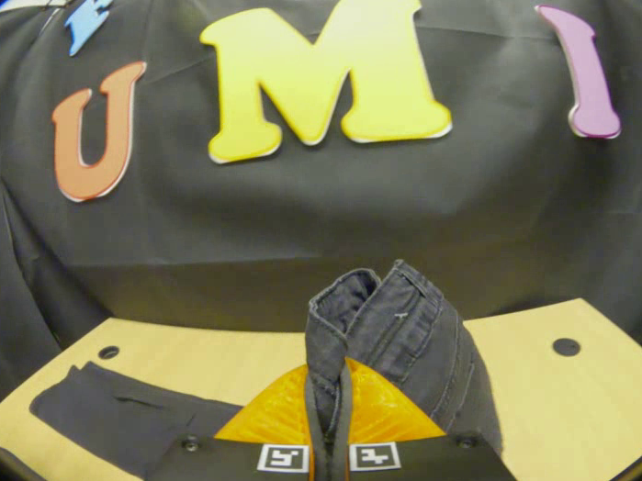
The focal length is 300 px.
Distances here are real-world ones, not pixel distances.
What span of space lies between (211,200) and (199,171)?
0.062 metres

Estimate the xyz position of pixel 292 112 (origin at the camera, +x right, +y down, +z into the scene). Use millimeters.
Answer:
(-44, -219, 404)

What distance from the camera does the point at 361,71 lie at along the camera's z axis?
1.220ft

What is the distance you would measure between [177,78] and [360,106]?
1.087 feet

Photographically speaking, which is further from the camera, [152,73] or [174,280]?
[174,280]

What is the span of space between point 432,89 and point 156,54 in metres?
0.509

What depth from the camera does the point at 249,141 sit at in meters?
0.430

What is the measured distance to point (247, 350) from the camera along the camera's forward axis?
51.4 cm

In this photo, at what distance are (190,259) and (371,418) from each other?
20.63 inches

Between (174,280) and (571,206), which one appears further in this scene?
(174,280)

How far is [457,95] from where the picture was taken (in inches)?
14.41

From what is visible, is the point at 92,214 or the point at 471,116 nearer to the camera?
the point at 471,116

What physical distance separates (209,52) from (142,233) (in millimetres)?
416

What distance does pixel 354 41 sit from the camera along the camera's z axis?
0.355 m

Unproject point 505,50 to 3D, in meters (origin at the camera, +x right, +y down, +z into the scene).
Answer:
(0.308, -0.364, 0.320)

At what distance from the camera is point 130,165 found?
1.555ft

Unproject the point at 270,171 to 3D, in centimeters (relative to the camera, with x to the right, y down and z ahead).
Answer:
(-7.9, -12.3, 44.4)

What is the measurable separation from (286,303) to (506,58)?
64.8 centimetres

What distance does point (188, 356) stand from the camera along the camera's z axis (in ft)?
1.636

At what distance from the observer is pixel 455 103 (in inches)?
14.62

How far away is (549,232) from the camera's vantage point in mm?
430
